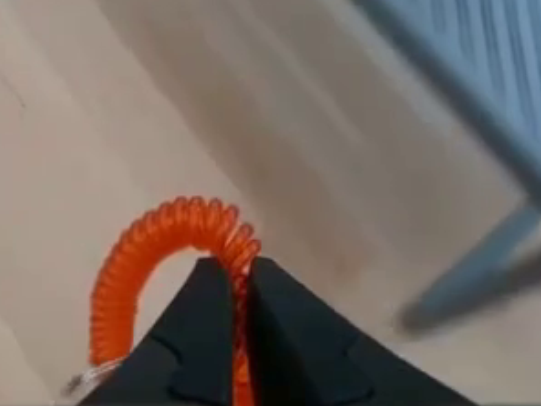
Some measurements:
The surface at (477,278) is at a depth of 36.2 centimetres.
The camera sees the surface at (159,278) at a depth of 30.0 centimetres.
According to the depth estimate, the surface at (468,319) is 35.2 centimetres from the camera.
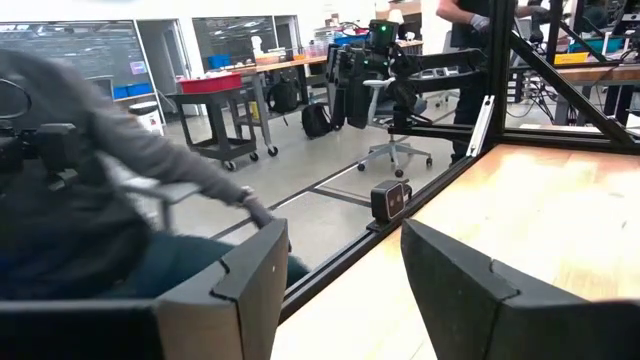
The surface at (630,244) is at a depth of 36.6 centimetres.
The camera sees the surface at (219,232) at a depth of 233.8 centimetres.
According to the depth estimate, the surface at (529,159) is 63.0 centimetres from the camera.
